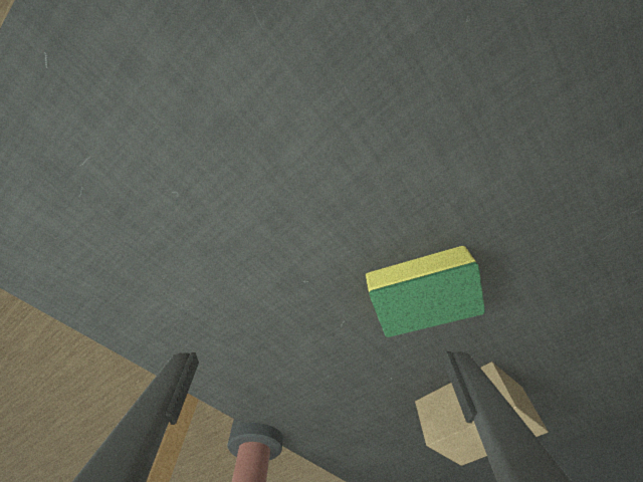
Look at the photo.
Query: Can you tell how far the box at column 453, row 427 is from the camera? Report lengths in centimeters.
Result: 40.0 centimeters
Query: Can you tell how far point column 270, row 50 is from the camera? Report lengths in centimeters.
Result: 22.9 centimeters
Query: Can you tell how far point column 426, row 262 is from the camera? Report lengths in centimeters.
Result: 31.5 centimeters
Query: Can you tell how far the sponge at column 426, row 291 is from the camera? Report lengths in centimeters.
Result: 30.6 centimeters
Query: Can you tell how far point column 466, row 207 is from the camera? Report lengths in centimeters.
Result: 29.5 centimeters
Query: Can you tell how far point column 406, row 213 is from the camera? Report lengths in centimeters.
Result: 29.9 centimeters
